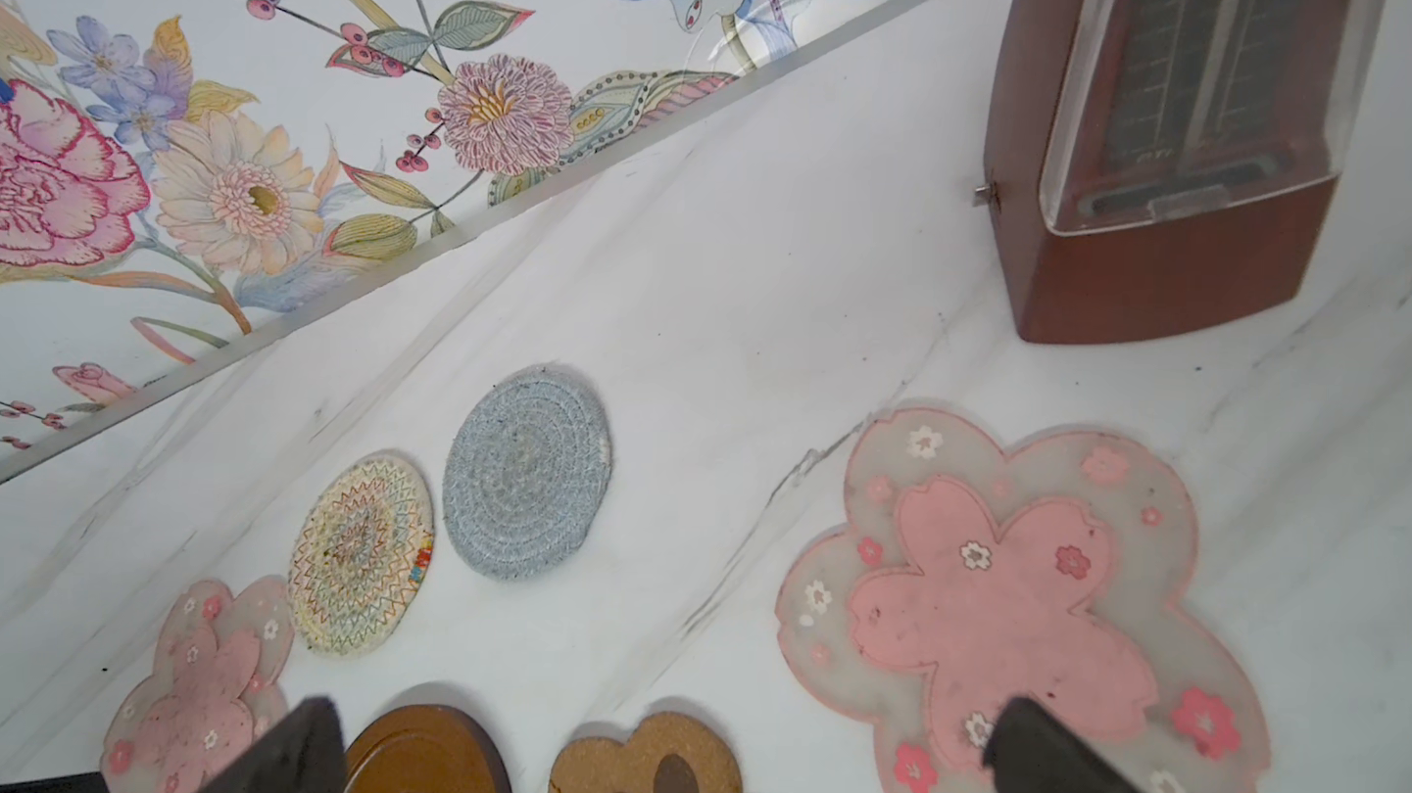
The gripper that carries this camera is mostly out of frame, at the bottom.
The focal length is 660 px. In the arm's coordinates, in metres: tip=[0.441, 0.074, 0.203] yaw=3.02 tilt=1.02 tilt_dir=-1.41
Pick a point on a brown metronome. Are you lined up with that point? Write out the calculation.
Brown metronome: at (1168, 70)
Going straight down, the gripper lands at: (860, 733)
Gap right in the image ≈ 0.124 m
Gap up in the image ≈ 0.151 m
Image right, in the arm's axes = (cos(yaw), sin(yaw)) = (cos(3.02), sin(3.02)) = (-0.993, 0.121)
Image up, in the arm's axes = (-sin(yaw), cos(yaw)) = (-0.121, -0.993)
Move = gap right × image right + gap up × image up = 0.124 × (-0.993, 0.121) + 0.151 × (-0.121, -0.993) = (-0.141, -0.135) m
New position = tip + move = (0.441, 0.074) + (-0.141, -0.135) = (0.300, -0.061) m
Length of the move = √((-0.141)² + (-0.135)²) = 0.195 m
Lined up (within 0.02 m)? 0.195 ≥ 0.02, so no
